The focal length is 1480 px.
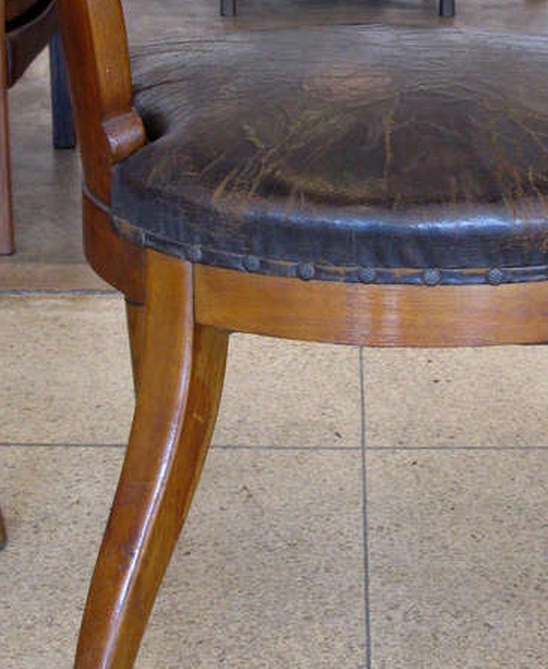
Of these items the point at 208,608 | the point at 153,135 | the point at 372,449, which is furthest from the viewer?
the point at 372,449

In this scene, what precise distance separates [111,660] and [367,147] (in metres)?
0.47

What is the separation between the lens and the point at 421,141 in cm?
113

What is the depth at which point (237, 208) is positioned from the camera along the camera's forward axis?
42.6 inches

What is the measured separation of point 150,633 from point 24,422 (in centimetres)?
54

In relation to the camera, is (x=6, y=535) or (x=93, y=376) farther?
(x=93, y=376)

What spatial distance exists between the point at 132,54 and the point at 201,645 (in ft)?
1.91

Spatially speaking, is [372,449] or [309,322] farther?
[372,449]

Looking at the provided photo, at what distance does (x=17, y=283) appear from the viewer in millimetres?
2501

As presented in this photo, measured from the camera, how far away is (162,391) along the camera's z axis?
3.97 ft

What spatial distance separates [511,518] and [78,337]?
815 millimetres

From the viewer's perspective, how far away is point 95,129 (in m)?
1.22

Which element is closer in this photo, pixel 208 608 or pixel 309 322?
pixel 309 322

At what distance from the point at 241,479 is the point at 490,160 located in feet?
2.59

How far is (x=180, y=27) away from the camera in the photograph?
464 centimetres

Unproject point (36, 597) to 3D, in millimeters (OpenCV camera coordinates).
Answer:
(-244, 271, 1560)

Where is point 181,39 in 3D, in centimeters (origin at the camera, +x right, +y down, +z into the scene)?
(-9, -30, 150)

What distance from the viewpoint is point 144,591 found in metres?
1.24

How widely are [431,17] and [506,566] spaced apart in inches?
141

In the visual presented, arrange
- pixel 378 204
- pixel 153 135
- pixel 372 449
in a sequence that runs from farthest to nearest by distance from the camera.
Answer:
pixel 372 449
pixel 153 135
pixel 378 204

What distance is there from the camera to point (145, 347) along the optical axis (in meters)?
1.23

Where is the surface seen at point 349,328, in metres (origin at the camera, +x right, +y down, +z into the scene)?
(0.06, 0.00, 1.12)

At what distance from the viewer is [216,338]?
49.0 inches
